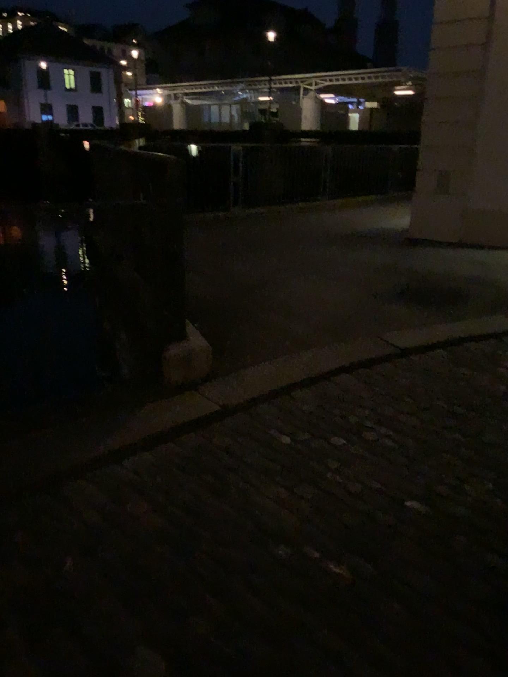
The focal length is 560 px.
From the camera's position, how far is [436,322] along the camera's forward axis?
418cm

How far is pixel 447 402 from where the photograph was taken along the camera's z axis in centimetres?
299

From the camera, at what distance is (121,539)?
1.97 m

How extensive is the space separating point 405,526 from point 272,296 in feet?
9.49

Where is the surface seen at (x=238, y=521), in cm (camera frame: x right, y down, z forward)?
(-5, 70, 206)

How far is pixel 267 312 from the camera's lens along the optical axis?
14.2ft

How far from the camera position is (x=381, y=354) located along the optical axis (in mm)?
3613

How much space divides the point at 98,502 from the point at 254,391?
117 centimetres

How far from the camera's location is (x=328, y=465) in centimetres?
244

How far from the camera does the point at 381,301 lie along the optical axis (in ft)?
15.2

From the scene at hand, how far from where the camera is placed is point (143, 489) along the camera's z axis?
228 centimetres

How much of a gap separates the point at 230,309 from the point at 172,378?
131 cm

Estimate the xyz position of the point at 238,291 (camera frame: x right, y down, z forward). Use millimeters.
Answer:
(-128, -348, 4844)

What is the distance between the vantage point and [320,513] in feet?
6.91

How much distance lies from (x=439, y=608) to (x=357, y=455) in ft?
2.99

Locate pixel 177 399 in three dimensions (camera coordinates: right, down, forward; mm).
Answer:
(-404, 365, 2986)

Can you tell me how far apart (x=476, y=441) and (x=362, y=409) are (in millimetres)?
582
